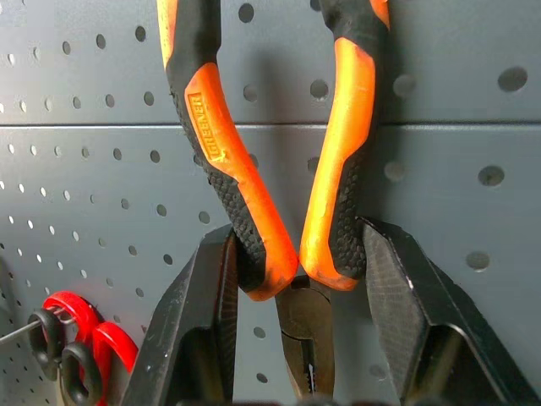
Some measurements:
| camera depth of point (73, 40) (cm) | 14.4 |
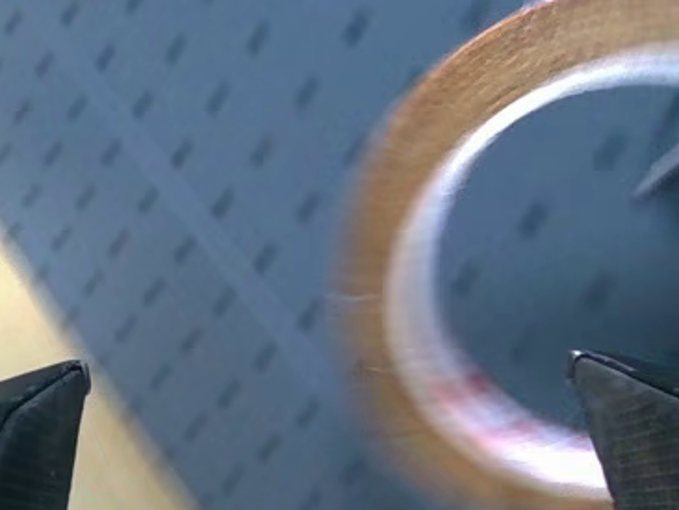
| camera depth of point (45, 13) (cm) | 26.8 |
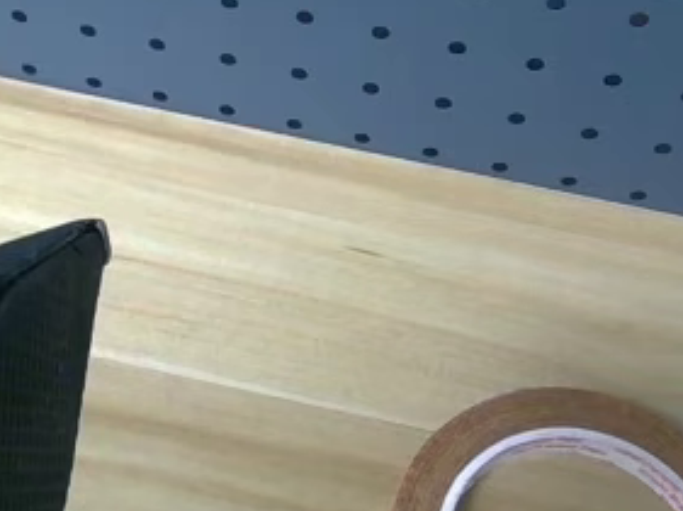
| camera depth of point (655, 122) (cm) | 30.2 |
